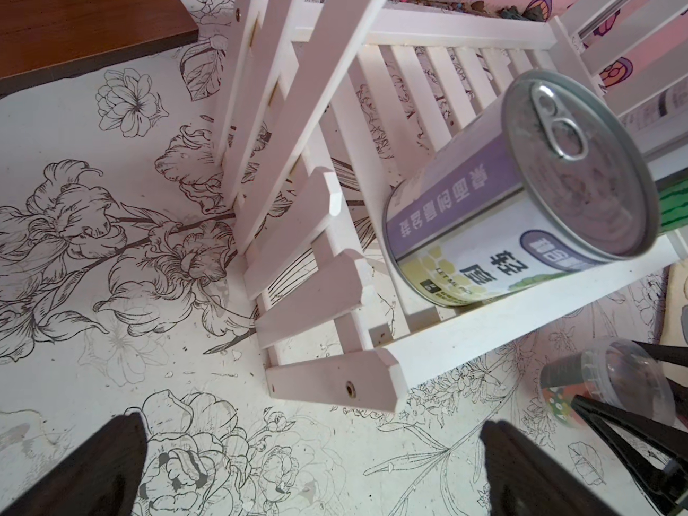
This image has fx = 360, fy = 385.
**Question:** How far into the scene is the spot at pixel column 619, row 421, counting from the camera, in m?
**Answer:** 0.283m

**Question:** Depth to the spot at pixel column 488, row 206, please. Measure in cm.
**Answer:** 13.5cm

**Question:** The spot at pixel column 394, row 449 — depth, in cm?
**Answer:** 30.3cm

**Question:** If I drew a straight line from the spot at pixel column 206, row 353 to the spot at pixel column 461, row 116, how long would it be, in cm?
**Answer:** 24.1cm

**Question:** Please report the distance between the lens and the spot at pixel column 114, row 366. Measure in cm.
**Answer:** 23.4cm

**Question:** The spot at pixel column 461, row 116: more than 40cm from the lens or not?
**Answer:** no

